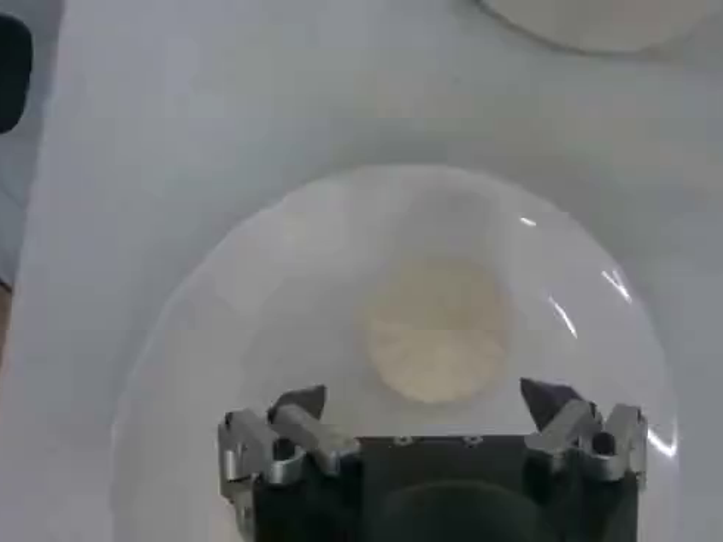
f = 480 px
The point at (x=65, y=115) — depth? (in cm)
=> 25.9 centimeters
Please compare the point at (x=647, y=205) and the plate at pixel (x=193, y=368) and say which is nearer to the camera.
=> the plate at pixel (x=193, y=368)
What distance separates the bun at pixel (x=435, y=330) from the camera? (in cm)
=> 27.0 centimeters
Guess how far the point at (x=234, y=338) is from the lens. (in cm)
=> 25.1 centimeters
depth from camera for the point at (x=408, y=100)
(in cm)
=> 28.8 centimeters
Tell me the distance from the camera to the point at (x=305, y=323). (in cm)
=> 26.0 centimeters
Camera-to-point at (x=327, y=233) range? (in cm)
=> 25.8 centimeters
Where along the depth axis is the point at (x=164, y=168), counting from the camera? (in cm)
=> 26.3 centimeters
